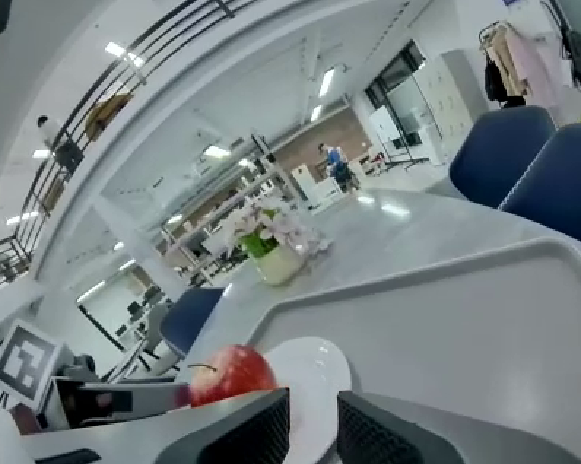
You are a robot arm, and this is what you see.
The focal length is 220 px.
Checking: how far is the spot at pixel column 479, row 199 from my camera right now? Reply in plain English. Roughly 0.548 m from the viewpoint.
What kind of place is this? An open indoor office or lab space
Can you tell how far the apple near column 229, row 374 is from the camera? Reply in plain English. About 0.145 m.
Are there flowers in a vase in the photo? Yes, there are.
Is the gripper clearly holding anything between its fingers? No, it doesn't appear to be holding anything.
